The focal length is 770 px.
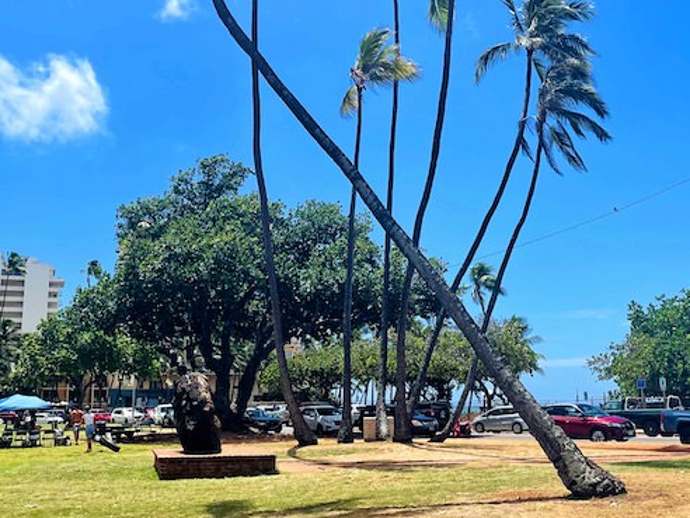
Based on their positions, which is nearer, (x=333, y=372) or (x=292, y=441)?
(x=292, y=441)

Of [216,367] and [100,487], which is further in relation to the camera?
[216,367]

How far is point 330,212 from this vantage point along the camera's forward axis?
33877 mm

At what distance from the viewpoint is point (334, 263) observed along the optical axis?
31720 millimetres

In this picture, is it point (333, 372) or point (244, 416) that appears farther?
point (333, 372)

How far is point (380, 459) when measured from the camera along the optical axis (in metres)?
19.5

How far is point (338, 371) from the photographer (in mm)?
62526

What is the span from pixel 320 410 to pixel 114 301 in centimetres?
1278

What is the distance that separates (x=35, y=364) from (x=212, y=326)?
141 feet

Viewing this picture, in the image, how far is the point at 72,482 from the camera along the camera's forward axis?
14925 mm

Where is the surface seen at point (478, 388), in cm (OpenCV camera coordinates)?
(1037, 1000, 6039)

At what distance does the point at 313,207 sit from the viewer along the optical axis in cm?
3402

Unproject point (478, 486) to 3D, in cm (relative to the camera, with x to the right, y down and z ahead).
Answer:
(221, 376, 1290)

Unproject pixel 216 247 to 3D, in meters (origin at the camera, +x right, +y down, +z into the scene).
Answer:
(-5.01, -0.44, 30.10)

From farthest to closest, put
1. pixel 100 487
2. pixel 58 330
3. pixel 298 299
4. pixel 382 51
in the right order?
pixel 58 330, pixel 298 299, pixel 382 51, pixel 100 487

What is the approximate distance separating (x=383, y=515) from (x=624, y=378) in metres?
55.1

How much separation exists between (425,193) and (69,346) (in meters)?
43.6

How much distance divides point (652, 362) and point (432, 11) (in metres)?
42.8

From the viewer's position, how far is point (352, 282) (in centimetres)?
3091

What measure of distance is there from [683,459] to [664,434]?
14537 millimetres

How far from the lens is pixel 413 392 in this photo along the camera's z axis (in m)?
28.3

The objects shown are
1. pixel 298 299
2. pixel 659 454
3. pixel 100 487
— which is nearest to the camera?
pixel 100 487

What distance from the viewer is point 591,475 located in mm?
11022
